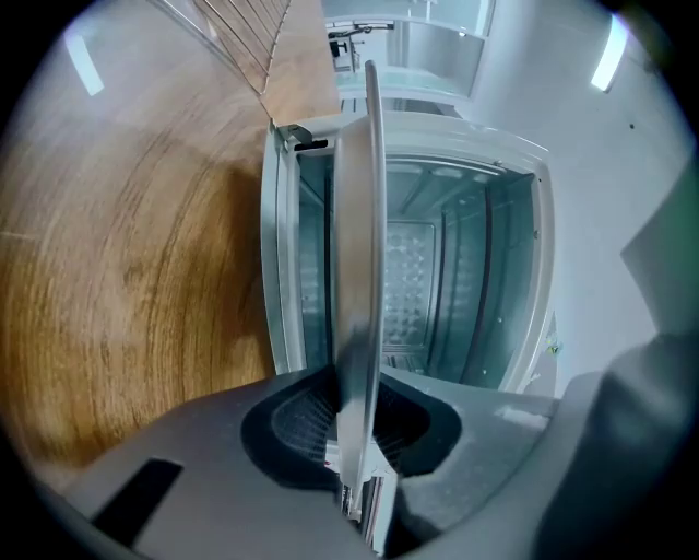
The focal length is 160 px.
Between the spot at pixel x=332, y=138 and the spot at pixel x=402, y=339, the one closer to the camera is the spot at pixel x=332, y=138.
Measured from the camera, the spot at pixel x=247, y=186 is 4.0 in away.
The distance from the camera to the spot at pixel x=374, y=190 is 2.4 in.
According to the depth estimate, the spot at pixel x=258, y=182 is 4.4 in from the camera.
